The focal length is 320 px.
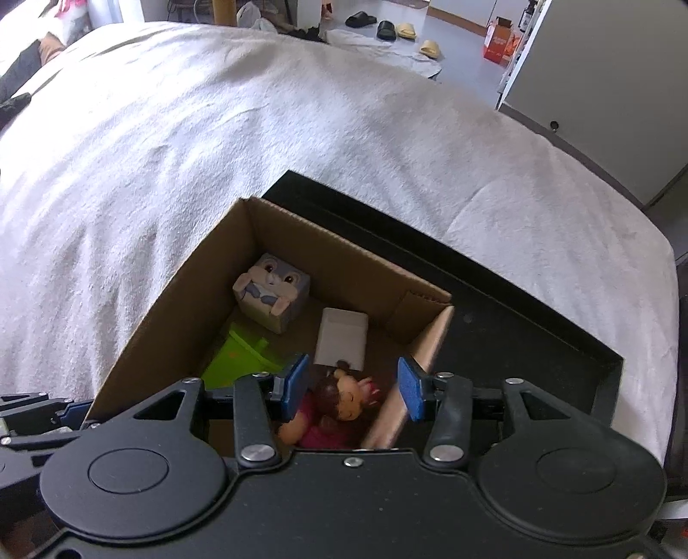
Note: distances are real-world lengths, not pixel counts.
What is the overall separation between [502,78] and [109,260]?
202.0 cm

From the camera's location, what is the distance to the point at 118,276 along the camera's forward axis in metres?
0.265

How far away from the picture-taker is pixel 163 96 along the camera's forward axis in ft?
1.366

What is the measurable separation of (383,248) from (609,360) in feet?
0.922

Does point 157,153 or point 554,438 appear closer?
point 554,438

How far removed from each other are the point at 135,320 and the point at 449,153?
424 millimetres

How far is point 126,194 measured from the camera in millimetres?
313

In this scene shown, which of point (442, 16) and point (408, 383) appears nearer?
point (408, 383)

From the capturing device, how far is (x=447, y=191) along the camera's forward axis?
36.8 centimetres

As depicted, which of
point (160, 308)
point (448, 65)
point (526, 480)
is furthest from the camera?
point (448, 65)

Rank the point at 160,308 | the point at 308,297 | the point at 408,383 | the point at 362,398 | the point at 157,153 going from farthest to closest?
the point at 157,153 > the point at 308,297 > the point at 362,398 > the point at 160,308 > the point at 408,383

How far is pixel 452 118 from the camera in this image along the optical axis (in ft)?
1.422

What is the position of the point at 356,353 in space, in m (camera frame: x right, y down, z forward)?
(0.003, 0.052, 0.232)

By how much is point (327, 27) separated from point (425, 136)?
171.0cm

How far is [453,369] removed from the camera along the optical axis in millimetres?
265

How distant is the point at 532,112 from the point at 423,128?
1184mm

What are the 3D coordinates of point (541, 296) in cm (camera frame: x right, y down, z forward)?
(21.2, 1.5, 31.6)

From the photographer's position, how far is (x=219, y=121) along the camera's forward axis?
0.388 metres

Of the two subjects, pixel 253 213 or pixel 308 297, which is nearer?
pixel 253 213

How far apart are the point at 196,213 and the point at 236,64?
0.372 m

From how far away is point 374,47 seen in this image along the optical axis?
135.5cm

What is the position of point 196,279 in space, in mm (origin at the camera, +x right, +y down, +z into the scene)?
(-100, -2, 188)

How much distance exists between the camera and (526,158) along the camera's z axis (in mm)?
417
